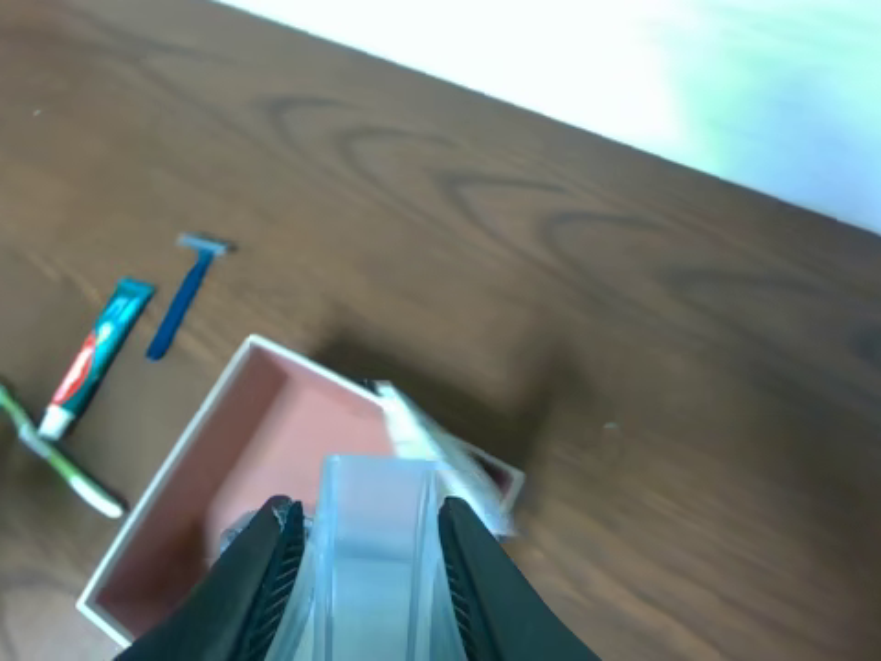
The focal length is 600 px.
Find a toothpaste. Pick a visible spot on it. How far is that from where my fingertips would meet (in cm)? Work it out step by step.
Where the fingertips would meet: pixel (360, 546), depth ≈ 9.5 cm
Toothpaste: pixel (133, 294), depth ≈ 51.6 cm
Ahead = object depth - fingertip depth = 51.6 - 9.5 = 42.1 cm
Right of the fingertips ≈ -19.8 cm
Down from the fingertips ≈ -6.4 cm
Distance = √(ahead² + right² + down²) = √(42.1² + (-19.8)² + (-6.4)²) = 47.0 cm
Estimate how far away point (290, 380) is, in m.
0.471
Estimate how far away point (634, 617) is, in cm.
37.9
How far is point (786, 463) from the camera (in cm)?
40.0
